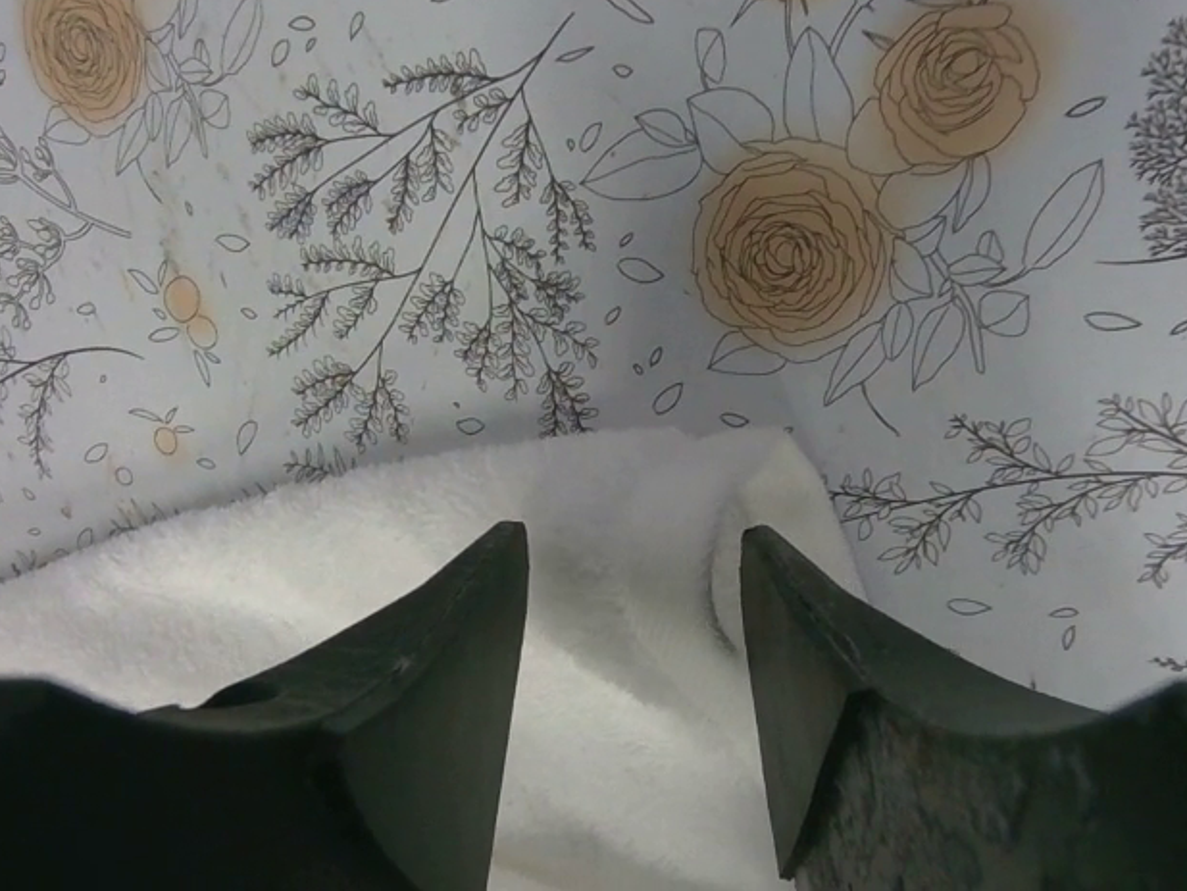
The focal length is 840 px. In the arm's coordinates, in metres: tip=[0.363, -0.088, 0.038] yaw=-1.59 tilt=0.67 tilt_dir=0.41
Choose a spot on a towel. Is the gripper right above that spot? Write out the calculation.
Towel: pixel (201, 597)
Going straight down, the gripper lands at: (678, 484)
Gap right in the image ≈ -0.125 m
Gap up in the image ≈ -0.041 m
Image right, in the arm's axes = (cos(yaw), sin(yaw)) = (cos(-1.59), sin(-1.59)) = (-0.019, -1.000)
Image up, in the arm's axes = (-sin(yaw), cos(yaw)) = (1.000, -0.019)
Move = gap right × image right + gap up × image up = -0.125 × (-0.019, -1.000) + (-0.041) × (1.000, -0.019) = (-0.039, 0.126) m
New position = tip + move = (0.363, -0.088) + (-0.039, 0.126) = (0.324, 0.038) m
Length of the move = √((-0.039)² + 0.126²) = 0.132 m
Lined up (within 0.02 m)? 0.132 ≥ 0.02, so no
